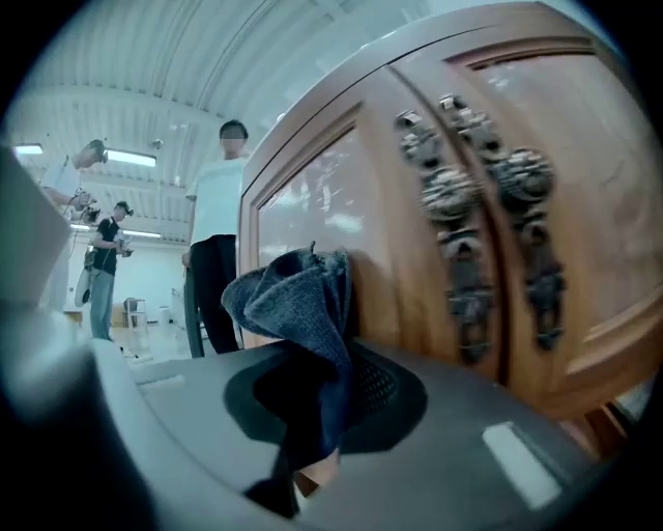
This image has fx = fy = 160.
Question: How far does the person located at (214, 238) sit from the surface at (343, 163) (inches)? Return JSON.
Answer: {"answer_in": 29.8}

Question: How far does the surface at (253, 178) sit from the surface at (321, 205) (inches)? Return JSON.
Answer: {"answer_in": 6.7}

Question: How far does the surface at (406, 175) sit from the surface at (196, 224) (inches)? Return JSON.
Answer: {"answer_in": 37.0}

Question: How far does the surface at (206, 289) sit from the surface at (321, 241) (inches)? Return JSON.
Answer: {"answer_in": 29.9}

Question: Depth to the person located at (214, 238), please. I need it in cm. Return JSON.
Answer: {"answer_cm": 63.0}

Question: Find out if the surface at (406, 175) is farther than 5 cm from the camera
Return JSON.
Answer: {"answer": true}

